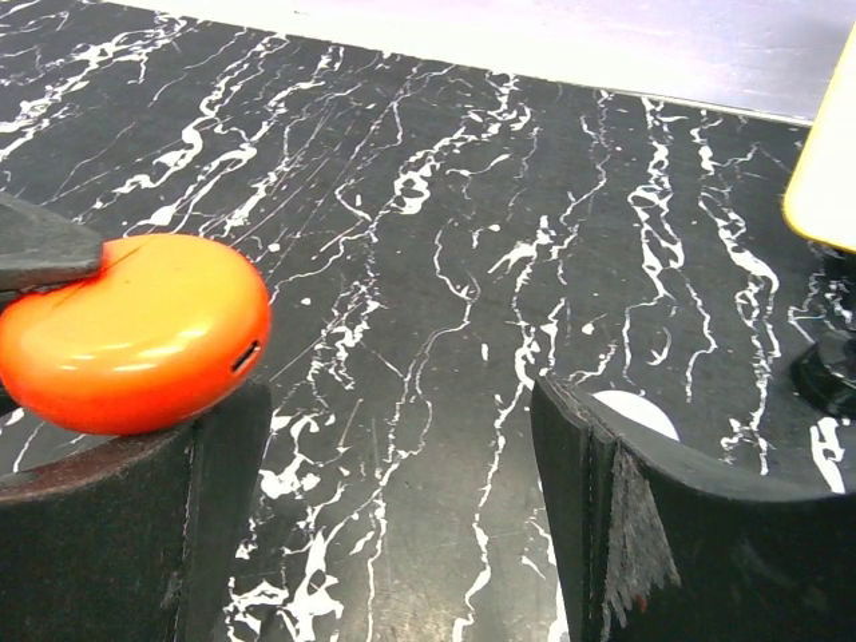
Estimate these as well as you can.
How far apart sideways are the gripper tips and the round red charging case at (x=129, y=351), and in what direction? left by 0.044 m
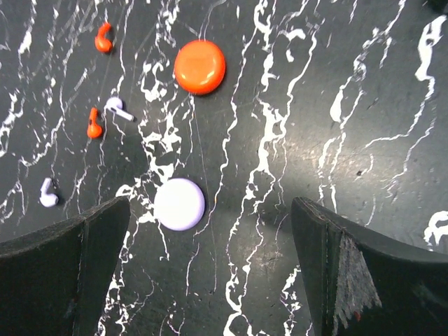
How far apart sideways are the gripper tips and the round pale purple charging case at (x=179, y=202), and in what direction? left by 0.032 m
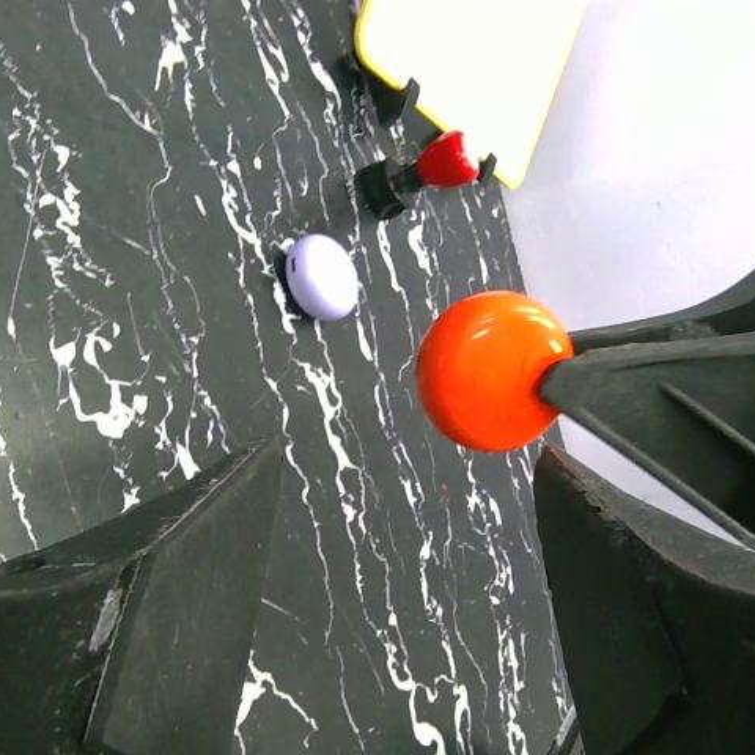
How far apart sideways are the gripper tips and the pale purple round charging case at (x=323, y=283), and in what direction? left by 0.048 m
